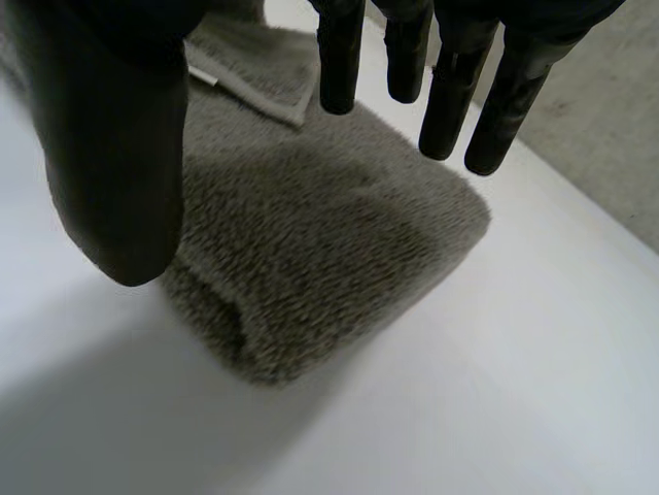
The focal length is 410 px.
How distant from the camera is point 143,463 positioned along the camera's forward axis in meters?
0.113

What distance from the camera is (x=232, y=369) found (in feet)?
0.464

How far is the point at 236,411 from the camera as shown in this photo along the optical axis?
13.3 centimetres

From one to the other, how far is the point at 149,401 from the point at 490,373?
0.529 feet

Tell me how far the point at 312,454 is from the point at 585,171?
0.656 metres

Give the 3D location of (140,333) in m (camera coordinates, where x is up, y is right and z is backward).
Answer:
(-0.030, -0.062, -0.135)

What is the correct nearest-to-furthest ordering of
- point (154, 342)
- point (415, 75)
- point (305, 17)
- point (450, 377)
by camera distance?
point (154, 342)
point (415, 75)
point (450, 377)
point (305, 17)

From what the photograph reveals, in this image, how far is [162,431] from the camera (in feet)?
0.395

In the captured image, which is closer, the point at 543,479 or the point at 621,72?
the point at 543,479

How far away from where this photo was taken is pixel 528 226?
37.8 centimetres

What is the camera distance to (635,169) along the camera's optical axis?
0.583 m

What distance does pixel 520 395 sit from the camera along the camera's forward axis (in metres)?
0.206

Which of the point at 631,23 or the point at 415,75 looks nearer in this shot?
the point at 415,75

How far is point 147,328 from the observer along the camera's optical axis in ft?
0.450

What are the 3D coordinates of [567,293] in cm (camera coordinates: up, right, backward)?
(-3.9, 19.1, -31.8)

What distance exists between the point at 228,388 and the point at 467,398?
11.2 cm

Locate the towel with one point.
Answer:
[330, 248]
